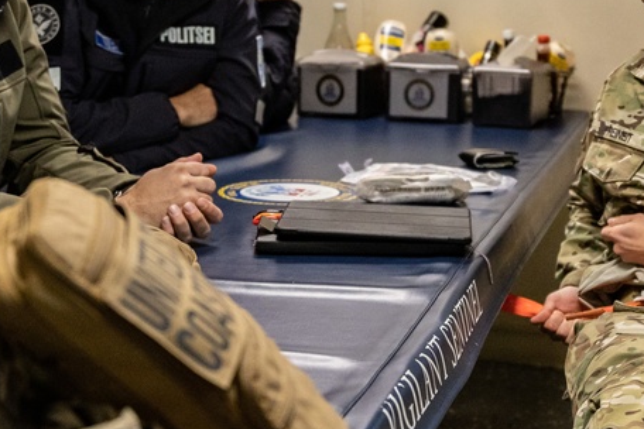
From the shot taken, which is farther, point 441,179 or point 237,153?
point 237,153

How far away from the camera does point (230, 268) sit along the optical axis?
1865mm

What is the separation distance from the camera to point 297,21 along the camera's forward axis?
131 inches

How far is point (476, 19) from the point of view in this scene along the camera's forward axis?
349 centimetres

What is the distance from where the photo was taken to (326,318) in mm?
1630

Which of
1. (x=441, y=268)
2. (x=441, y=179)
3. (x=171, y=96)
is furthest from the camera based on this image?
(x=171, y=96)

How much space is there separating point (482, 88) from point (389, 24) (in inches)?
20.5

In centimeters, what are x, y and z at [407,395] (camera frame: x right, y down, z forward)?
(11, 24, 144)

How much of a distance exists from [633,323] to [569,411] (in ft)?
4.04

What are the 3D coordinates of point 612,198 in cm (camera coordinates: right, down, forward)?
(58, -3, 221)

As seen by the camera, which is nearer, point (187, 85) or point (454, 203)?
point (454, 203)

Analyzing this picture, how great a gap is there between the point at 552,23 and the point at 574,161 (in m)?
0.60

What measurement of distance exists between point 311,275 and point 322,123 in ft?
4.71

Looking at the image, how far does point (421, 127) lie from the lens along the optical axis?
311cm

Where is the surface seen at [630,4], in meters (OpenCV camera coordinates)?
(0.93, -0.63, 3.32)

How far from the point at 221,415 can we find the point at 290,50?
2499 millimetres

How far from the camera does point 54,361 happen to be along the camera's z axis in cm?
84

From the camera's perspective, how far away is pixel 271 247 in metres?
1.92

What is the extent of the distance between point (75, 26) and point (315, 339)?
1446 mm

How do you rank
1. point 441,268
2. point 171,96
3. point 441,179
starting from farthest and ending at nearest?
point 171,96, point 441,179, point 441,268

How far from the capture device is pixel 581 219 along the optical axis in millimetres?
2259

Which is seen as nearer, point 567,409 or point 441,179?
point 441,179

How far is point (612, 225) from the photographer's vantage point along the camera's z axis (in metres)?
2.13
